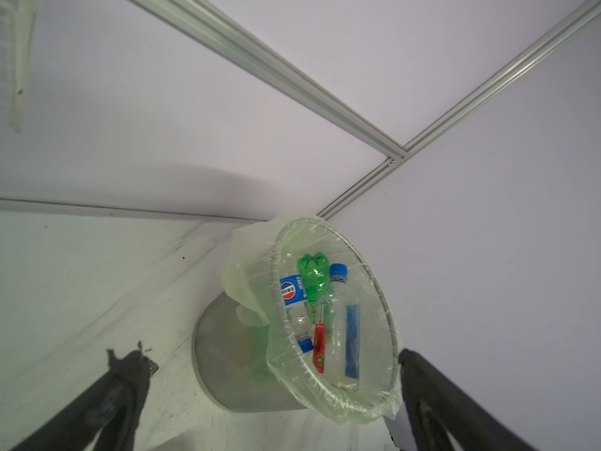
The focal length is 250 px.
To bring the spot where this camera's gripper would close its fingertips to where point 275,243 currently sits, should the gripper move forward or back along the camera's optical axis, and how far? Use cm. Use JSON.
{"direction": "forward", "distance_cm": 24.3}

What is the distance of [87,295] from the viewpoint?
1.258 ft

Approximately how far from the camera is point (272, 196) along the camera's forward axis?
72.1cm

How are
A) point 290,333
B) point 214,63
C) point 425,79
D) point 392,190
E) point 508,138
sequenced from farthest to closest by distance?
point 392,190, point 508,138, point 425,79, point 214,63, point 290,333

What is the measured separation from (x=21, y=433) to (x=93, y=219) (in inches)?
11.84

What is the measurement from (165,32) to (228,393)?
0.484 meters

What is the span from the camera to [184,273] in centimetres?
52.3

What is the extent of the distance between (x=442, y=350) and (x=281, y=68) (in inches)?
29.99

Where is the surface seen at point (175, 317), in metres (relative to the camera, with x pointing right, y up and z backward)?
(-0.241, -0.165, -0.468)

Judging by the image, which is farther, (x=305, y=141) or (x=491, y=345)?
(x=491, y=345)

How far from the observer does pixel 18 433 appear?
0.904 feet

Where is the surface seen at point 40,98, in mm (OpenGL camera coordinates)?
(-320, 146, -280)

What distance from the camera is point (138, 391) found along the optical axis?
0.274 feet

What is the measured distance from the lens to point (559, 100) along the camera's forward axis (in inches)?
23.43

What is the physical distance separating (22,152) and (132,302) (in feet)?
0.877

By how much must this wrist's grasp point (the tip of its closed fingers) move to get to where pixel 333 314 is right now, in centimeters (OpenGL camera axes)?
(6.0, -8.5, -31.9)

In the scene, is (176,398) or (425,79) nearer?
(176,398)

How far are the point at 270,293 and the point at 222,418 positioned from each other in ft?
1.009

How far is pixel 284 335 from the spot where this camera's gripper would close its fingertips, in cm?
19.4

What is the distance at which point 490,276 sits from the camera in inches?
26.22

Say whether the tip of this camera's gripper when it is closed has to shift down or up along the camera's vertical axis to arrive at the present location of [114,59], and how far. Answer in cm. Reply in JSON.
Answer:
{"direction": "up", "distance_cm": 23.4}

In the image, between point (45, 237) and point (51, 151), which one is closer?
point (51, 151)

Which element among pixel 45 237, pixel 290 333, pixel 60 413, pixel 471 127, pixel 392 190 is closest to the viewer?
pixel 60 413

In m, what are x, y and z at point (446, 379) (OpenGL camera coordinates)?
(0.044, -0.044, -0.083)

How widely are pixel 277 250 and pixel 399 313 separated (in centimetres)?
61.8

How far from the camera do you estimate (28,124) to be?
297 millimetres

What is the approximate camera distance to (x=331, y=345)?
39.0 centimetres
